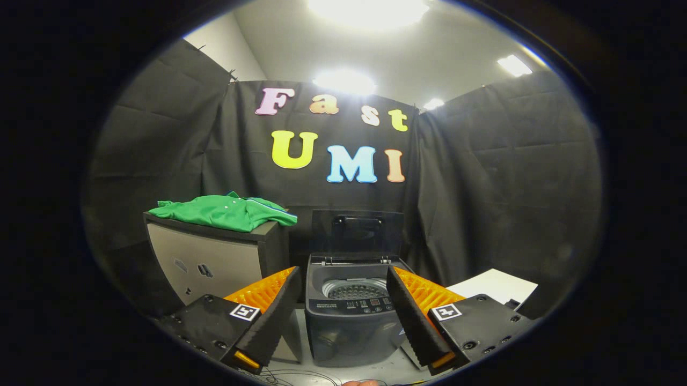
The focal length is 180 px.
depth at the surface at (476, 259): 81.0 cm
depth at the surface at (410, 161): 137.1 cm
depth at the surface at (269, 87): 102.4 cm
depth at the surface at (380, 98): 134.5 cm
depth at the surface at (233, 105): 92.2 cm
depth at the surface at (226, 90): 87.4 cm
